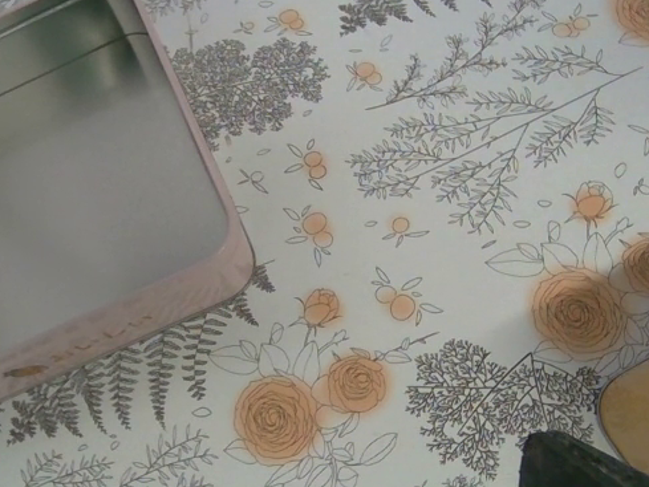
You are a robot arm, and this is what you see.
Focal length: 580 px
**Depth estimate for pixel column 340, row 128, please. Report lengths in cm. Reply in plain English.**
It's roughly 31.8 cm from the lens.

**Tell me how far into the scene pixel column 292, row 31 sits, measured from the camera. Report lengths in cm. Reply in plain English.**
It's 34.2 cm away.

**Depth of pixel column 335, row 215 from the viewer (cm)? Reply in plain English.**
30.1 cm.

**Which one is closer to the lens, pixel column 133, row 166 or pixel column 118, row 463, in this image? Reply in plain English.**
Pixel column 118, row 463 is in front.

